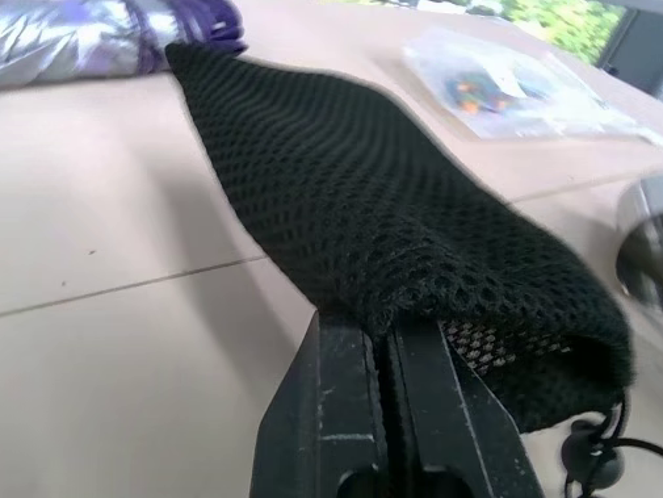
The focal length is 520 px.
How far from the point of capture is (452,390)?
65 mm

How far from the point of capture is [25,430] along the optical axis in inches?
5.76

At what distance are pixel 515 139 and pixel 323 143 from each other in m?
0.315

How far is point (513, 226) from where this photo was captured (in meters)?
0.125

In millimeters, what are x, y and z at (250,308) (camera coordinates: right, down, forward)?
(-33, 24, 209)

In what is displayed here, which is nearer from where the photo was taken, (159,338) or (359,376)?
(359,376)

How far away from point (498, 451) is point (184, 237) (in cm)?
19.5

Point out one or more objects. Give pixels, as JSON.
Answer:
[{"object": "ring", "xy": [630, 492]}]

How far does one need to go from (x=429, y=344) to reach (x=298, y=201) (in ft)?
0.181

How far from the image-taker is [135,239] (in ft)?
0.732

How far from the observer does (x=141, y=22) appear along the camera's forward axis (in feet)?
1.032

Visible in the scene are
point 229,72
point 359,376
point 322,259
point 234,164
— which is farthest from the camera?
point 229,72

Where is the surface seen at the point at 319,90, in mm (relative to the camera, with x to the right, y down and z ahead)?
(-4, -56, 184)

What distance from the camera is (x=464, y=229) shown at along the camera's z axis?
0.386 ft

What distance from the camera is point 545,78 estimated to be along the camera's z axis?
1.689ft

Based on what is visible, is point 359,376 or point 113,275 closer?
point 359,376

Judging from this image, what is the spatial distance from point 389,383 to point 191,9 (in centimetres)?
34.3

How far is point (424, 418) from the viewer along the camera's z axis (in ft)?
0.201
